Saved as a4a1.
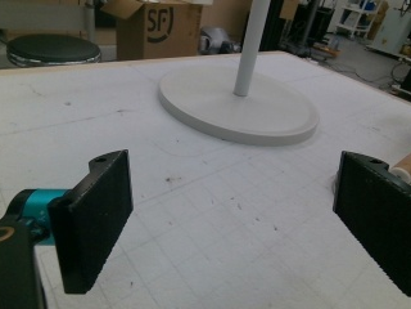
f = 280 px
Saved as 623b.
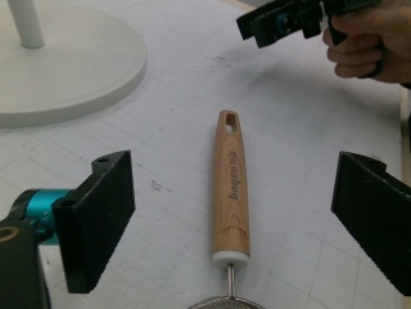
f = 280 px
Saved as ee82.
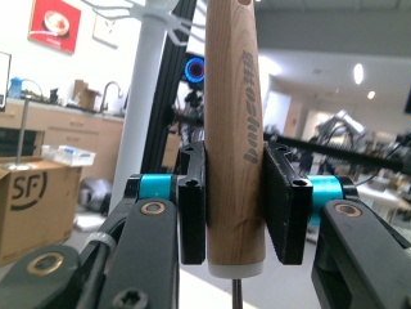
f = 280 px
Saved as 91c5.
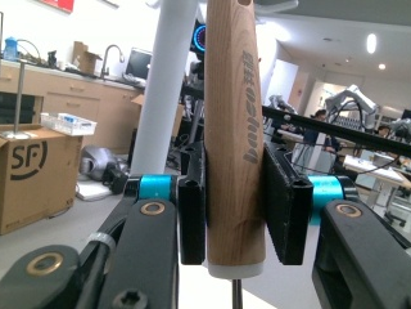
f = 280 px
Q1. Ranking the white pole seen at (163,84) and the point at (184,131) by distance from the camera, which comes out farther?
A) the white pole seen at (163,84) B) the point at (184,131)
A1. B

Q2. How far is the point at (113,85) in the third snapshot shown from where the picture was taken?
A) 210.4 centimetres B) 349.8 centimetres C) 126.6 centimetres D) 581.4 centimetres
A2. B

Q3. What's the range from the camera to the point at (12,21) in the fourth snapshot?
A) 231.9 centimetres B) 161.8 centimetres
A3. A

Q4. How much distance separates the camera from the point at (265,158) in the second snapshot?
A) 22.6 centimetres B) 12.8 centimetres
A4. A

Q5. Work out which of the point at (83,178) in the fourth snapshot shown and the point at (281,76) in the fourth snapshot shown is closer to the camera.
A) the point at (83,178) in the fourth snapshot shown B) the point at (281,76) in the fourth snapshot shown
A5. A

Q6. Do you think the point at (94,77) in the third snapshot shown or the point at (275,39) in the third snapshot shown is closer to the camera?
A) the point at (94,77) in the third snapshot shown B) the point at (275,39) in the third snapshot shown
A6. A

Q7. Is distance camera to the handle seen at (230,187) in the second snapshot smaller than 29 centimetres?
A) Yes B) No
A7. A

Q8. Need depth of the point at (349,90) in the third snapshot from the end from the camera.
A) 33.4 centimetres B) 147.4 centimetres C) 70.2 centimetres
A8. A

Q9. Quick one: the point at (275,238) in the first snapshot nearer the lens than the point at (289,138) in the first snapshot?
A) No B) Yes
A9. B

